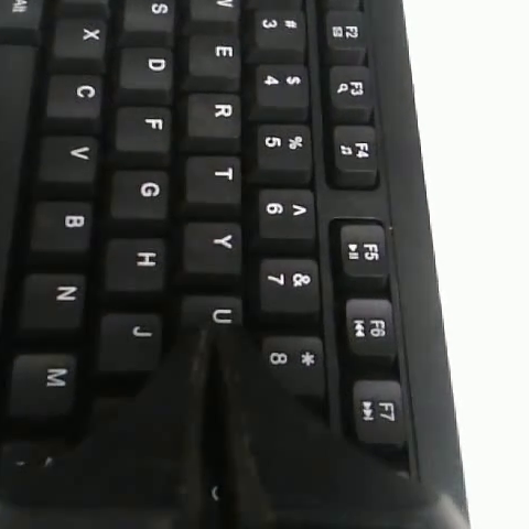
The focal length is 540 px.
Q1. What lateral offset do the fingertips have to make up to be aligned with the keyboard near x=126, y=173 (mm)?
A1. Left: 22 mm

Q2. Vertical misalignment, gripper frame, to the keyboard: how much and which way (mm)?
A2. Up: 41 mm

Q3. How far should the end effector advance along its axis to be level with the keyboard (mm)?
A3. Approximately 38 mm

